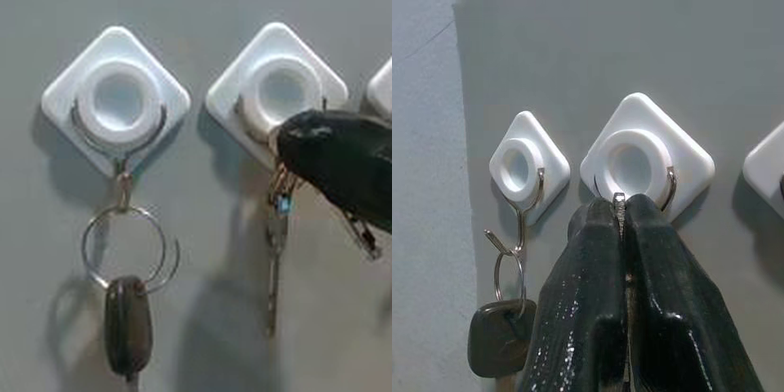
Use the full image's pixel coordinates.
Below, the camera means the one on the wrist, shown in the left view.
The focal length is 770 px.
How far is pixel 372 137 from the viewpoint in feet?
0.718

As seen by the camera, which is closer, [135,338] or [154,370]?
[135,338]

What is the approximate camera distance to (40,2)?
254mm

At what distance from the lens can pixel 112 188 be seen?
262 mm

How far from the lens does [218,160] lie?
27.0 cm

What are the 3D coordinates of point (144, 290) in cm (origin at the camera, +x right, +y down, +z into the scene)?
(-1.8, 3.3, 26.3)

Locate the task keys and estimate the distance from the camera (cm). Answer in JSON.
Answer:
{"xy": [271, 235], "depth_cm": 27.6}

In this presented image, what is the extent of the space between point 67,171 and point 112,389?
0.077 meters

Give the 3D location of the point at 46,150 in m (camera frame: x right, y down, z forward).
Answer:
(-0.050, -0.015, 0.256)

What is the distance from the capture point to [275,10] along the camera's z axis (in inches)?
10.78

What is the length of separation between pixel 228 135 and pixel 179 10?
45 millimetres

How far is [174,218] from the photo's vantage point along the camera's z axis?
0.267 meters

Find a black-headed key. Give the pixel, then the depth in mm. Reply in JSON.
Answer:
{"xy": [129, 330], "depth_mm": 241}

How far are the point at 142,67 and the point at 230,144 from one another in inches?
1.60

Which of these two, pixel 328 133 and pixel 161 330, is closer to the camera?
pixel 328 133

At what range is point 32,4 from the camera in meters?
0.254

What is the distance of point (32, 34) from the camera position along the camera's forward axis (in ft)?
0.834

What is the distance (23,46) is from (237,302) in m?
0.114
